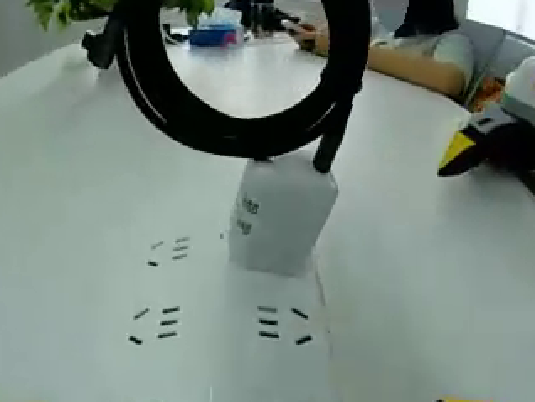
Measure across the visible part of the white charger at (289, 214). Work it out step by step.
Real size ~ 3.8 cm
Opposite edges: (235, 201), (325, 223)
Apparent size = sqrt((325 - 235)**2 + (223 - 201)**2) = 93 px
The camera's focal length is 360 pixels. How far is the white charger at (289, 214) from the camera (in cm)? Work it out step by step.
Distance = focal length * real size / apparent size = 360 * 3.8 / 93 = 14.7 cm
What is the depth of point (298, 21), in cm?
114.1
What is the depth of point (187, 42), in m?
0.881
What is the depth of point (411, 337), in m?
0.163
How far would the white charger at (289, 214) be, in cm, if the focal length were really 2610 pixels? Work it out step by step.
Distance = focal length * real size / apparent size = 2610 * 3.8 / 93 = 106.6 cm
